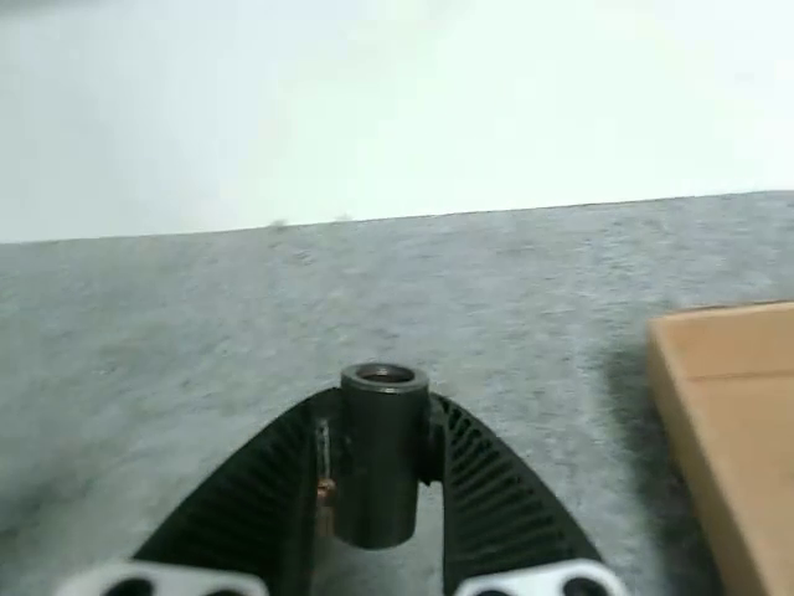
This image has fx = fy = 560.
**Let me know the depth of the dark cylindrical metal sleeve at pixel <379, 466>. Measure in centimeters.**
11.6 centimeters

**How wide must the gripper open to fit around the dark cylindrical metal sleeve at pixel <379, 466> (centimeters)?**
1.5 centimeters

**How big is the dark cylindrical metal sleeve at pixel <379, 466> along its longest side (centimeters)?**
3.9 centimeters

